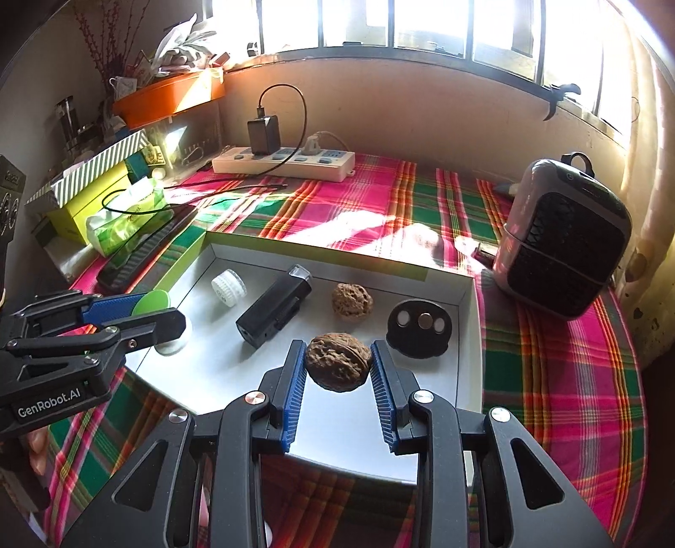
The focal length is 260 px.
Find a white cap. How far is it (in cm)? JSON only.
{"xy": [228, 287], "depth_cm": 18.8}
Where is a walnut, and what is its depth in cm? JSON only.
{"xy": [338, 366], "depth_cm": 10.2}
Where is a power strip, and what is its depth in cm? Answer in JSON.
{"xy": [318, 168], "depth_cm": 35.4}
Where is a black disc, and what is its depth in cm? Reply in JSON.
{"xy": [419, 323], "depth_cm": 16.3}
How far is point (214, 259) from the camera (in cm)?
24.3
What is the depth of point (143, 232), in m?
0.282
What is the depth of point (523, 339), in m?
0.176
